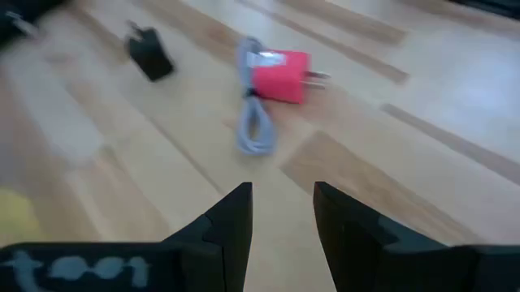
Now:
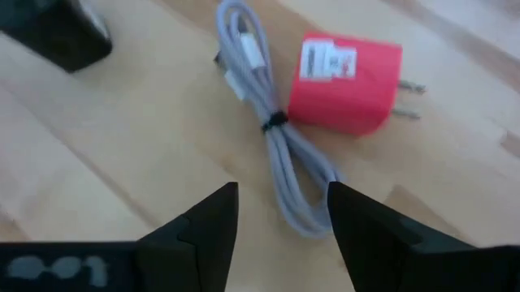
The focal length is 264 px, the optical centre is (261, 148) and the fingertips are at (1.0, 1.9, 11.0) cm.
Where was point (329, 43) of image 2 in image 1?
[268, 51]
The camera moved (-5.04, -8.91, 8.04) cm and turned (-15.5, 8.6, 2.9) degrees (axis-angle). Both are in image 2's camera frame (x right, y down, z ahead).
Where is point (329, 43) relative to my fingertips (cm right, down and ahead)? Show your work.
Match in image 1: (268, 51)
Lens distortion: small
With the camera's turn undone = (268, 51) rotated by (15.5, -8.6, -2.9) degrees = (218, -42)
Disparity in x = 218 - 329 = -111 px
Pixels from centre = 218 - 261 = -43 px
Depth = (focal length * move right - pixels from centre * move ahead) / disparity = (264 * (-5.04) - (-43) * 8.04) / (-111) = (-1330.56 - (-345.72)) / (-111) = -984.84 / (-111) = 8.9 cm
Right of the camera = (x - centre x) * depth / focal length = (329 - 261) * 8.9 / 264 = 2.3 cm
Down from the camera = (y - centre y) * depth / focal length = (43 - 148) * 8.9 / 264 = -3.5 cm
Offset = (right, down, depth) - fingertips = (2.3, -3.5, 8.9) - (1.0, 1.9, 11.0) = (1.3, -5.4, -2.1) cm
Is that point where the fingertips would close? no
